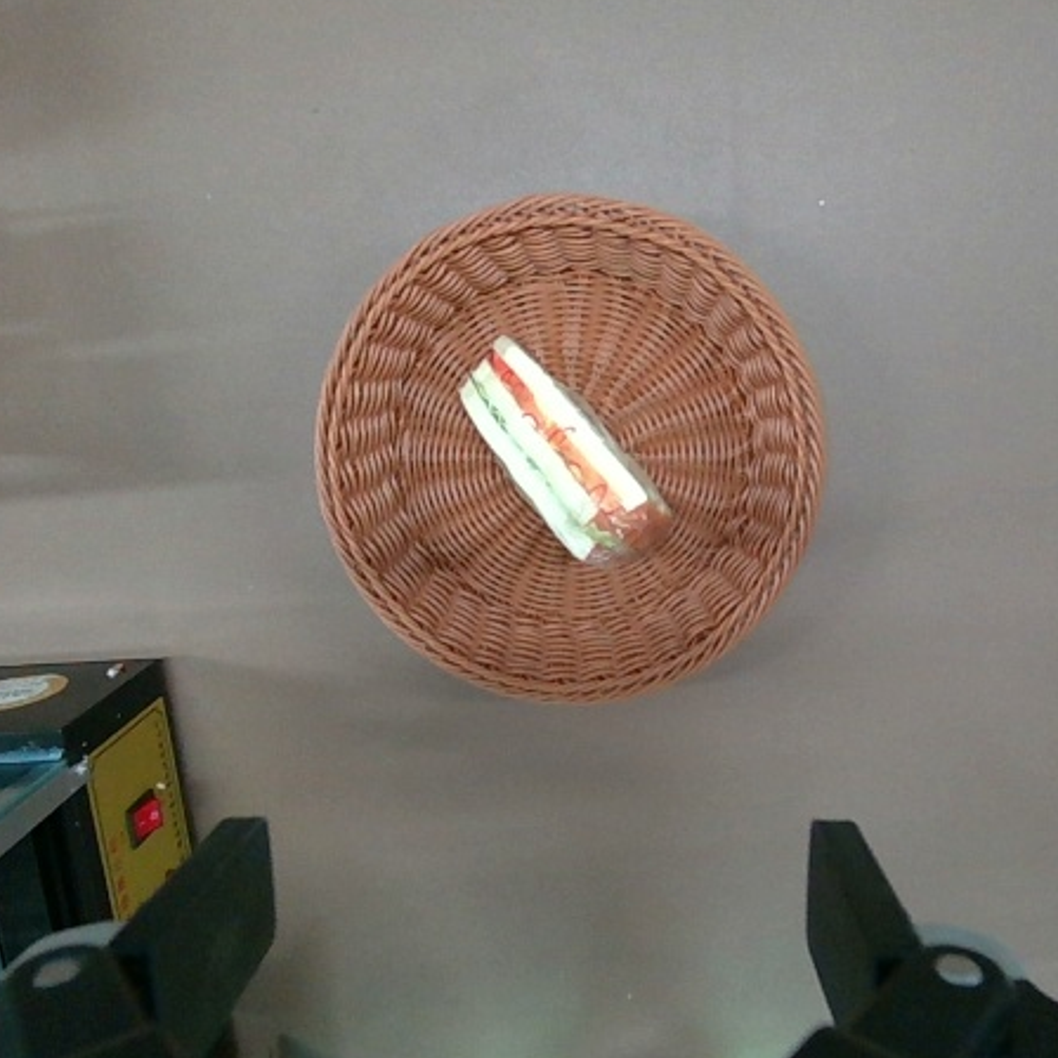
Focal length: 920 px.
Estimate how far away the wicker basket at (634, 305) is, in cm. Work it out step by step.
True size ≈ 28.7 cm
Edge pixels: (317, 448), (823, 448)
Apparent size = 823 − 317 = 506 px
Depth = focal length × true size / apparent size = 920 × 28.7 / 506 = 52.2 cm
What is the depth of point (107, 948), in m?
0.111
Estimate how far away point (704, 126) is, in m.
0.536
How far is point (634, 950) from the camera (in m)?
0.656
